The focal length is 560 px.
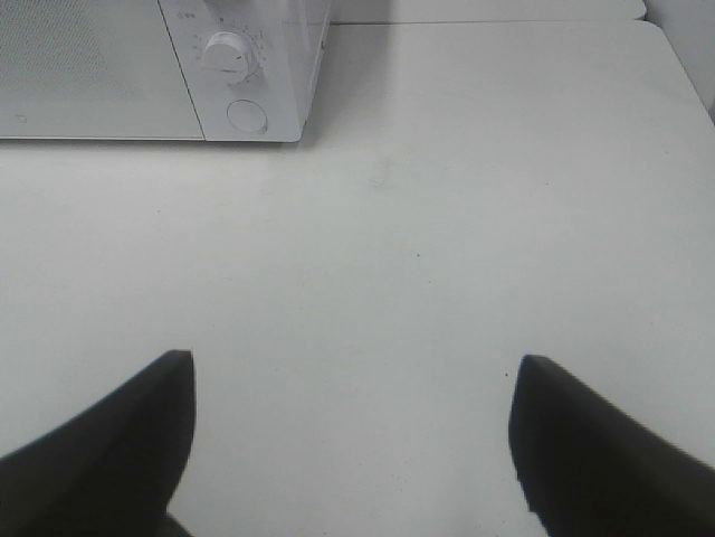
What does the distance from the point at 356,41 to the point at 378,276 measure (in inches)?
13.45

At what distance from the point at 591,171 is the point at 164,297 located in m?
0.370

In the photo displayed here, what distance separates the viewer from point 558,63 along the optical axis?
0.596m

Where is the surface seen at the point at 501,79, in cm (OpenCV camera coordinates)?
(14.9, -17.5, 58.4)

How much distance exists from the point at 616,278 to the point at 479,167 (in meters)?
0.152

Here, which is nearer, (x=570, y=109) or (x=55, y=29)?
(x=55, y=29)

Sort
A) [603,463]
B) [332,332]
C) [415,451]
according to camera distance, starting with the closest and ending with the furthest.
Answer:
[603,463]
[415,451]
[332,332]

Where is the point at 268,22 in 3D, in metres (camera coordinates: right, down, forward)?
(-0.068, -0.172, 0.430)

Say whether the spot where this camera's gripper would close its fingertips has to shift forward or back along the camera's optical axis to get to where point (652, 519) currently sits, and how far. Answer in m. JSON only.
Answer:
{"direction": "back", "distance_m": 0.046}

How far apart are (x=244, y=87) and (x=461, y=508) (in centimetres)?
35.9

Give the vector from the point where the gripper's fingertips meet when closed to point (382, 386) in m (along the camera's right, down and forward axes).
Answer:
(0.016, 0.060, 0.248)

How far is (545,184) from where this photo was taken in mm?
481

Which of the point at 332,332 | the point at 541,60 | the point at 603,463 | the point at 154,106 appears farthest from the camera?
the point at 541,60

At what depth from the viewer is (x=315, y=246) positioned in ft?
1.485

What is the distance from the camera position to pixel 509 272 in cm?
42.2

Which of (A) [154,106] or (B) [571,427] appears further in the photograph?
(A) [154,106]

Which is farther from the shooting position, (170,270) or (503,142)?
(503,142)

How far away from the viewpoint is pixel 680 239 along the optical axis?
1.417 feet

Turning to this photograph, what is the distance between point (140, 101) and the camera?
19.49 inches

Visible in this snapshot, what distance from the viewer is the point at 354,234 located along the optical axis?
0.458m

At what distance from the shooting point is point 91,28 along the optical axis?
443 mm

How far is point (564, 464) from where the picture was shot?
99mm

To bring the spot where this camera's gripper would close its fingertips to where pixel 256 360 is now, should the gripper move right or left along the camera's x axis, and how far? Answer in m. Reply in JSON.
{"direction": "left", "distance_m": 0.071}

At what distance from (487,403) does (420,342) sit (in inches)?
2.36

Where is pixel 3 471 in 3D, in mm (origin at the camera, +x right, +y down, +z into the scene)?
(-46, 29, 73)

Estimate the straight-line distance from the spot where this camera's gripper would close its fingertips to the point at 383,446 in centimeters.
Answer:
24.1

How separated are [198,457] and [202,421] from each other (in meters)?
0.023
